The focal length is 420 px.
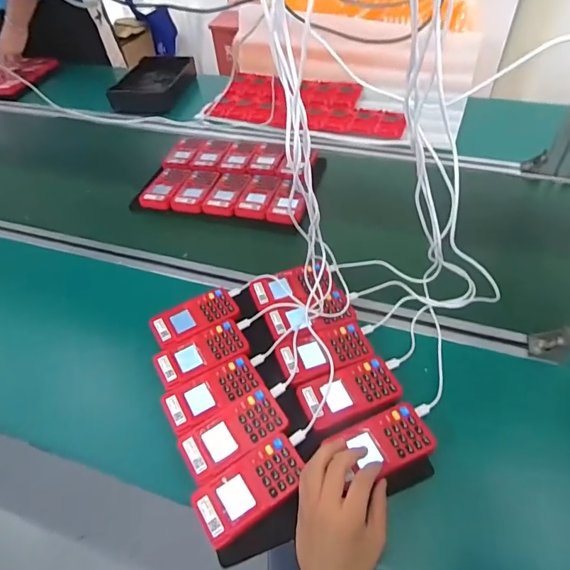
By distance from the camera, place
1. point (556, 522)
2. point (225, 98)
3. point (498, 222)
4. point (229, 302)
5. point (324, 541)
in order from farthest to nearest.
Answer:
point (225, 98) → point (498, 222) → point (556, 522) → point (229, 302) → point (324, 541)

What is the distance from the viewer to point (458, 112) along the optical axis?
3.238 feet

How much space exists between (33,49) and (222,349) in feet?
4.308

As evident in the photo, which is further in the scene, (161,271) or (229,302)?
(161,271)

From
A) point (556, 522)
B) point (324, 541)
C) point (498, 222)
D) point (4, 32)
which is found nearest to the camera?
point (324, 541)

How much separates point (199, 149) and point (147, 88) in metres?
0.357

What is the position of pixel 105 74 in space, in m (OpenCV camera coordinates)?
(-0.612, -0.718, 1.432)

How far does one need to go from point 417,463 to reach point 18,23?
5.082ft

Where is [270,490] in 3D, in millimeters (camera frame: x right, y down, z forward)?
(-15, 211, 431)

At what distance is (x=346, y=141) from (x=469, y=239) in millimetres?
361

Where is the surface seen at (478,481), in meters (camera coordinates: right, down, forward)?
(0.353, 0.360, 0.770)

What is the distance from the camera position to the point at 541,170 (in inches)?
32.62

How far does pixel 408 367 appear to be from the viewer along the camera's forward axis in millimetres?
582

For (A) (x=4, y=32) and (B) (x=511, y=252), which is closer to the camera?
(B) (x=511, y=252)

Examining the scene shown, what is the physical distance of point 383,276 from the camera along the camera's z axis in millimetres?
624

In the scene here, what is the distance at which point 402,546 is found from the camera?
0.746 meters

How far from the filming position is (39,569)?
1.550 m

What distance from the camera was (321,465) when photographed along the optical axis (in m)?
0.421

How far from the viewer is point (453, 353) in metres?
0.839

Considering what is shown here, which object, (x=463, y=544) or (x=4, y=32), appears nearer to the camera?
(x=463, y=544)

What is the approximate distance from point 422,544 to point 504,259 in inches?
23.92

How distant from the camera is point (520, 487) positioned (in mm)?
738

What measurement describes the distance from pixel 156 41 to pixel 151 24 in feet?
0.293
